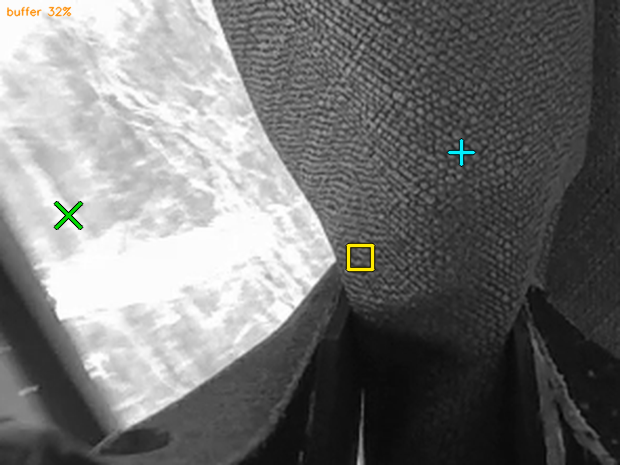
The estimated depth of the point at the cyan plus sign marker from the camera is 10.1 cm.
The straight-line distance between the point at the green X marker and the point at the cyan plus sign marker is 11.9 cm.
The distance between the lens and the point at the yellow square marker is 11.1 cm.
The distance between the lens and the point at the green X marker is 19.5 cm.
